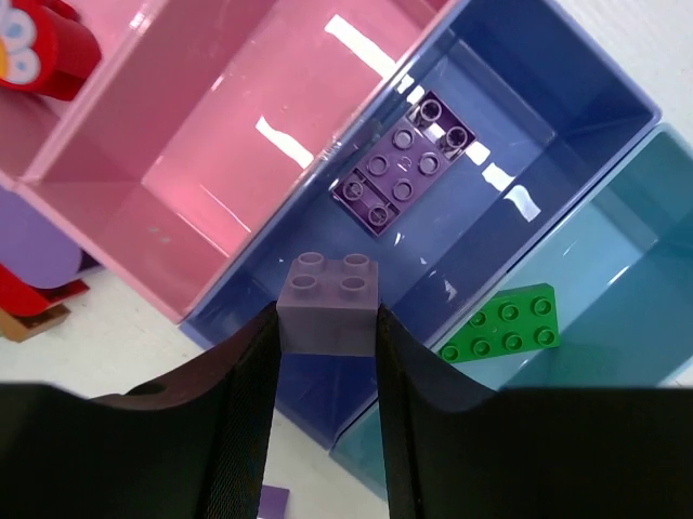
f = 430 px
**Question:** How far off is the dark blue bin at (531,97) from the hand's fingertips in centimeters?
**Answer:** 14 cm in a straight line.

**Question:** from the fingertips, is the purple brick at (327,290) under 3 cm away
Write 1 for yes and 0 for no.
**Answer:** 1

